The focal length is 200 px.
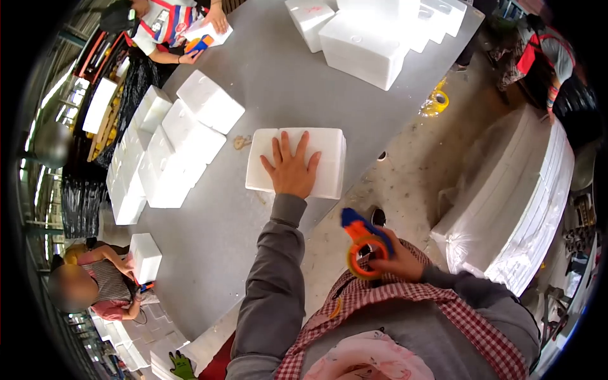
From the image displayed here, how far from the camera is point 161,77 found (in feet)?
3.842

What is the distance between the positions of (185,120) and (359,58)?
54.8cm

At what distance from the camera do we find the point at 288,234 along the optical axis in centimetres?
34.2

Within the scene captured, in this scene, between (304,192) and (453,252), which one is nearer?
(304,192)

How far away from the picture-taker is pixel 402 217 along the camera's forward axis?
3.844 feet

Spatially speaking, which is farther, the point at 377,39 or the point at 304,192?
the point at 377,39

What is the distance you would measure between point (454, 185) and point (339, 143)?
106.4cm

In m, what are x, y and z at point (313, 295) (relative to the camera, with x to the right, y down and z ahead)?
(0.008, 0.813, 1.300)

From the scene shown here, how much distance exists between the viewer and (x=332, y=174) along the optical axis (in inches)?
15.62

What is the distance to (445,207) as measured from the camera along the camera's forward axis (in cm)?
103.8

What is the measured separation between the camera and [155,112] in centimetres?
63.3

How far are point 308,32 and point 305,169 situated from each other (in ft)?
1.471

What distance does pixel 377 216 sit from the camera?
121.7 centimetres

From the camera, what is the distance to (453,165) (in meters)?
1.065

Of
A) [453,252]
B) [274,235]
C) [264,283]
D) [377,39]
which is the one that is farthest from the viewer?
[453,252]

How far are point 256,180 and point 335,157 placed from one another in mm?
193

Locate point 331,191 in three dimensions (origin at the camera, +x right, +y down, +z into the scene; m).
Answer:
(0.040, 0.009, 0.400)

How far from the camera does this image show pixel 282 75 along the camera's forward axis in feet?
1.953

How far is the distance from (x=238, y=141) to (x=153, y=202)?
390mm

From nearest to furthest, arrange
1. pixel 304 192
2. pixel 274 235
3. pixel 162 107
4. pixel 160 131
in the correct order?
1. pixel 274 235
2. pixel 304 192
3. pixel 160 131
4. pixel 162 107

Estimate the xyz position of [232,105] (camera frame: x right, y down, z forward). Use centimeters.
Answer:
(-25.7, -26.4, 55.3)

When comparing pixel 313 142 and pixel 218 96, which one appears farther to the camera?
pixel 218 96

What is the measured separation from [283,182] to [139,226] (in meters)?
0.997
